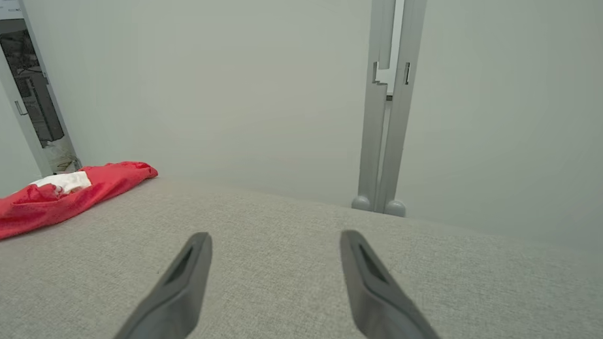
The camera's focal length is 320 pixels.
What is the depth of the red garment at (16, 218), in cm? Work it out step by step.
Real size ≈ 4.6 cm
Endpoints: (10, 195), (20, 233)
Size in pixels = sqrt((20 - 10)^2 + (233 - 195)^2) = 39 px
Depth = focal length * real size / size in pixels = 320 * 4.6 / 39 = 37.7 cm
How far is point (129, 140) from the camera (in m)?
0.95
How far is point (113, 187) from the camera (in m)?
0.46
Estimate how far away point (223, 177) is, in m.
0.84
